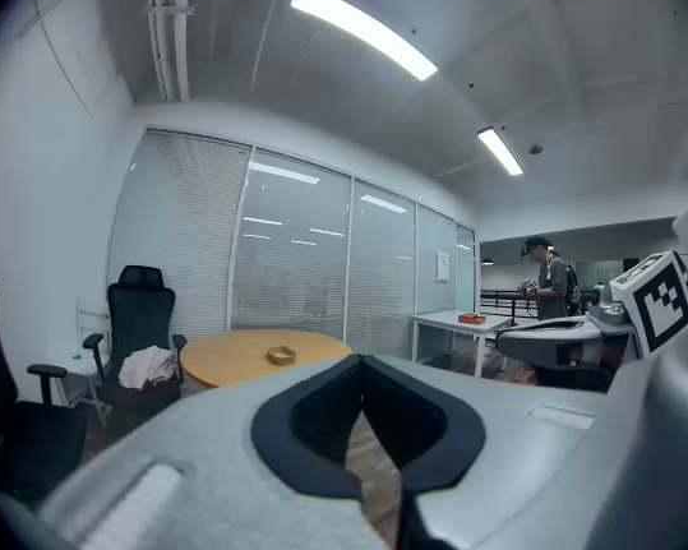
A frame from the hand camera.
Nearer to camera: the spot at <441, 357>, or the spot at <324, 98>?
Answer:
spot at <324, 98>
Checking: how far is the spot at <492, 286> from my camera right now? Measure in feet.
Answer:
13.7
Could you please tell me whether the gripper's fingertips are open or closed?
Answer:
Closed or nearly closed, with tips touching.
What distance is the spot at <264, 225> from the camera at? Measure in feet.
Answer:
5.5
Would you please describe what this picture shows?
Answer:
A wide-angle view past a gripper shows an office-like room with glass partitions and blinds, black chairs, a round wooden table, a white table, and a person in a cap standing in the background.
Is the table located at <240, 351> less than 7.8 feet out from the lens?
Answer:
yes
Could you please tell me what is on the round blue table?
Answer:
The round table is actually a yellowish wood colour rather than blue, and a small brown tray sits on it.
